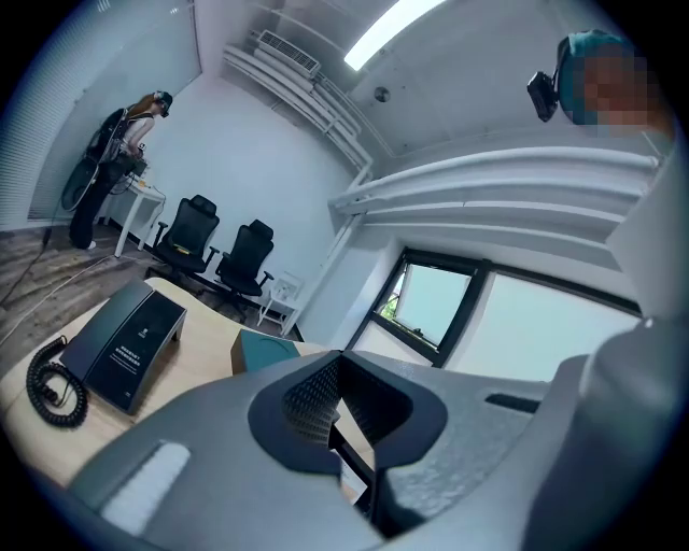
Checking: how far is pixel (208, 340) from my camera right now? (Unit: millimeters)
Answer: Somewhere near 308 mm.
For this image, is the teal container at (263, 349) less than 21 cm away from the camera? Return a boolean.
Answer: False
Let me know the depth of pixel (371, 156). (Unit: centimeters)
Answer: 228.1 cm, roughly.
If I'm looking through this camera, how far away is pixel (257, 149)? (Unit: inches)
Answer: I'd estimate 69.2 in.
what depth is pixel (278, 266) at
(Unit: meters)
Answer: The camera is 2.292 m from pixel (278, 266).
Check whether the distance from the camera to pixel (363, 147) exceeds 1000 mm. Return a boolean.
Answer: True
